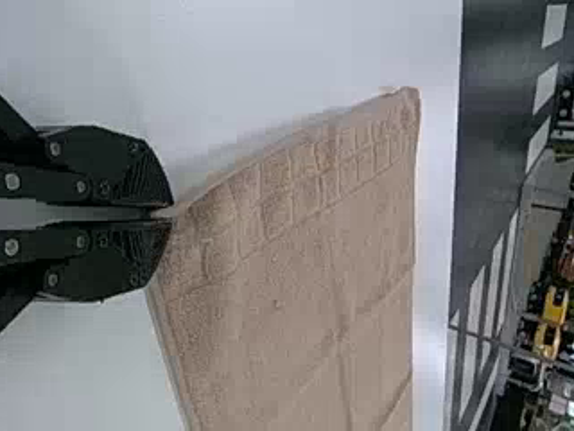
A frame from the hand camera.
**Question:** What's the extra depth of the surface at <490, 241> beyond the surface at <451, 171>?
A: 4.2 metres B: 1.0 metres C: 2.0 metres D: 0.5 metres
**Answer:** A

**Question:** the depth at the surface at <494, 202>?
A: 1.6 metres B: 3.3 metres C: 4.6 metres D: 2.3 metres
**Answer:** C

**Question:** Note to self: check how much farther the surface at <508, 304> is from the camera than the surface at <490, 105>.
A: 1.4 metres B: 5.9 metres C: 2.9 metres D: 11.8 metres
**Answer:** C

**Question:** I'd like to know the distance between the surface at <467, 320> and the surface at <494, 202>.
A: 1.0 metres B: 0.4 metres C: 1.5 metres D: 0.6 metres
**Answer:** C

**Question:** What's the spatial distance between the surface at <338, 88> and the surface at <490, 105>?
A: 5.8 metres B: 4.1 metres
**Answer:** B

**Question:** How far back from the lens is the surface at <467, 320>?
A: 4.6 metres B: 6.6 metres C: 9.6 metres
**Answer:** A

